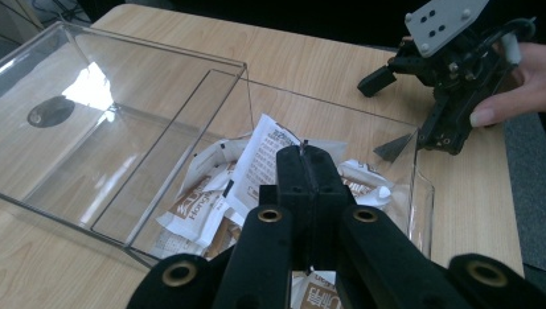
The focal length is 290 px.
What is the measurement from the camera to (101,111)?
342mm

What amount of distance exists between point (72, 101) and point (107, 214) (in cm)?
20.9

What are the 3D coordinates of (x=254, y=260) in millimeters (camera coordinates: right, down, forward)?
(-4, 21, 58)

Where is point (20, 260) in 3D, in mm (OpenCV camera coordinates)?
(-218, 92, 245)

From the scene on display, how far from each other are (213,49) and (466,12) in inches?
12.16

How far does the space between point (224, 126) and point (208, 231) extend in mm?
89

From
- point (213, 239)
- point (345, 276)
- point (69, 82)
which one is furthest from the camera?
point (69, 82)

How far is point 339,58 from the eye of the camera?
0.396 metres

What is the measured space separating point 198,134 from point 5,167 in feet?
0.680

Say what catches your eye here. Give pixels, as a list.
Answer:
- upright white packet (266, 156)

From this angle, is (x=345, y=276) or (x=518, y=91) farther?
(x=518, y=91)

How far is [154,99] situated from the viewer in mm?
351

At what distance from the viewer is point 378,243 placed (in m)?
0.062

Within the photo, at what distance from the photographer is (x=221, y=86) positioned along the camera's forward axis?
0.215 m

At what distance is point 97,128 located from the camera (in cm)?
32.8

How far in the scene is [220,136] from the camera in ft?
0.807

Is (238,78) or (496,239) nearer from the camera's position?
(238,78)

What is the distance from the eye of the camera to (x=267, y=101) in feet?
0.763
